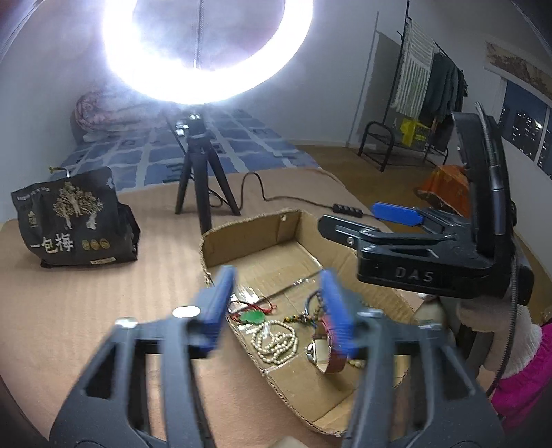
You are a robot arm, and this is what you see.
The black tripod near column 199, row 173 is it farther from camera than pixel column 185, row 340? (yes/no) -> Yes
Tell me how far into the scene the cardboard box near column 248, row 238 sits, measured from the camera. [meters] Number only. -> 0.300
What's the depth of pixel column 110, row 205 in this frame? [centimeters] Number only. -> 21.8
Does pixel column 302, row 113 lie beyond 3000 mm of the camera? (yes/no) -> No
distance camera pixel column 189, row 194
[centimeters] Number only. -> 42.9
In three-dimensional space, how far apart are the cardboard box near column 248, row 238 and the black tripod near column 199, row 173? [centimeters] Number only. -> 11.4
